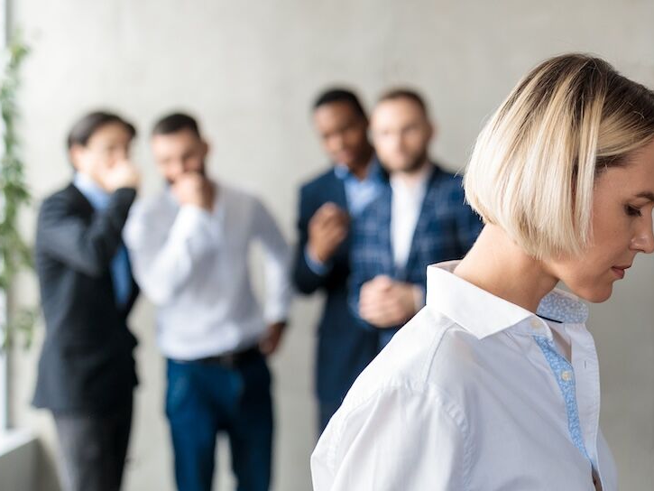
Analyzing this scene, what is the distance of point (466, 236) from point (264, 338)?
0.97 m

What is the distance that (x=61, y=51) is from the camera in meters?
3.94

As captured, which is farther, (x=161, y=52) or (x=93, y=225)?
(x=161, y=52)

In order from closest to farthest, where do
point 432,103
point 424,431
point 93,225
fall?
point 424,431 < point 93,225 < point 432,103

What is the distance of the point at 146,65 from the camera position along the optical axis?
3.94 metres

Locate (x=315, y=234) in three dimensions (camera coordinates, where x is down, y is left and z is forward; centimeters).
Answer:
(-4, 4, 326)

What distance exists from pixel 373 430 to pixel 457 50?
3131mm

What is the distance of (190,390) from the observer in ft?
10.9

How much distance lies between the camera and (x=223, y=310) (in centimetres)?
341

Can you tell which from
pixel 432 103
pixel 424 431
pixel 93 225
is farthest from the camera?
pixel 432 103

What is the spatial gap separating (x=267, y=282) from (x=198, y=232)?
56 cm

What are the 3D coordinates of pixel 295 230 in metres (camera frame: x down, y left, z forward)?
(-0.06, 0.13, 3.93)

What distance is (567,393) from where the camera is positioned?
1029mm

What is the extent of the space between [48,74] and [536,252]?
334cm

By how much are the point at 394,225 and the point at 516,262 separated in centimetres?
209

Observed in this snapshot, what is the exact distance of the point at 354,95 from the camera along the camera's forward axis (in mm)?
3604

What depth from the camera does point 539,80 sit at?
999mm

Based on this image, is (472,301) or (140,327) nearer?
(472,301)

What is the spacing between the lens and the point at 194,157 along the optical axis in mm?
3505

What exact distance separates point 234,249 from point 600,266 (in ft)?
8.36

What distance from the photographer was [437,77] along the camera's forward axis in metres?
3.84

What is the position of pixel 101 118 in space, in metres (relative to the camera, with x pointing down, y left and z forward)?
(-0.46, 0.82, 3.34)
